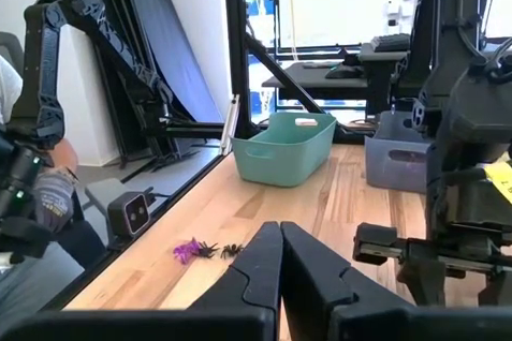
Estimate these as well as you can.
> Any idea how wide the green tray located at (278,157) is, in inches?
Looks like 6.8 in.
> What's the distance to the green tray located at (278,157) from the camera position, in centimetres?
The green tray located at (278,157) sits about 54.3 cm away.
